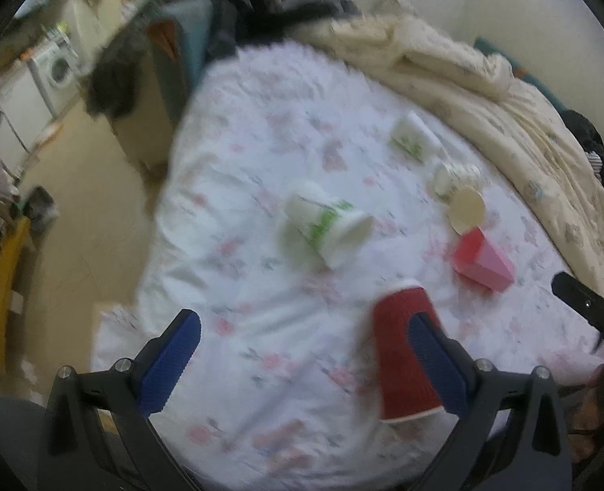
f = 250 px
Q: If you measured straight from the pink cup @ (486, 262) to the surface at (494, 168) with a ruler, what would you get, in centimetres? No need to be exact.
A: 32 centimetres
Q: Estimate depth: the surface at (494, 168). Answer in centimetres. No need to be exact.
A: 40 centimetres
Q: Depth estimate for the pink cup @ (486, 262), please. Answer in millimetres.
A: 245 millimetres
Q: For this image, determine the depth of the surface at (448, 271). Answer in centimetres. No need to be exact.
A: 29 centimetres
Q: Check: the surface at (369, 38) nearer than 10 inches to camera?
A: no
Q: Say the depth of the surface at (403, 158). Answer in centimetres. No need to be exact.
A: 39 centimetres
